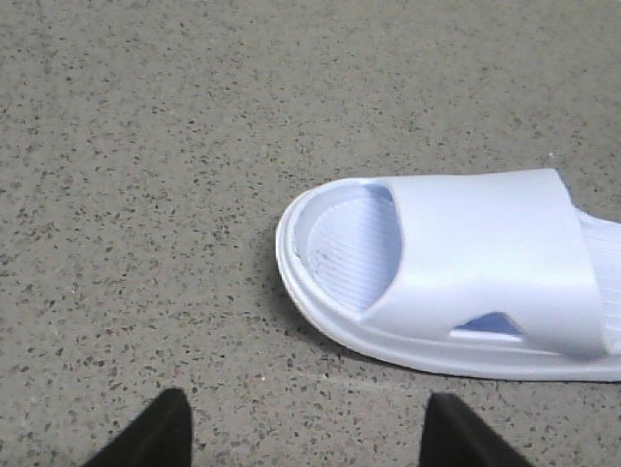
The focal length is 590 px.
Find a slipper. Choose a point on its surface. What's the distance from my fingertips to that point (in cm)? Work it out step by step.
Where the fingertips would meet: at (310, 432), depth ≈ 11.6 cm
Slipper: at (481, 276), depth ≈ 23.1 cm
Ahead = object depth - fingertip depth = 23.1 - 11.6 = 11.5 cm
Right of the fingertips ≈ 6.6 cm
Down from the fingertips ≈ -2.8 cm
Distance = √(ahead² + right² + down²) = √(11.5² + 6.6² + (-2.8)²) = 13.6 cm
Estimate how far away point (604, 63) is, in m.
0.464
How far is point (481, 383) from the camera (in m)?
0.262
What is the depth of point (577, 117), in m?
0.408
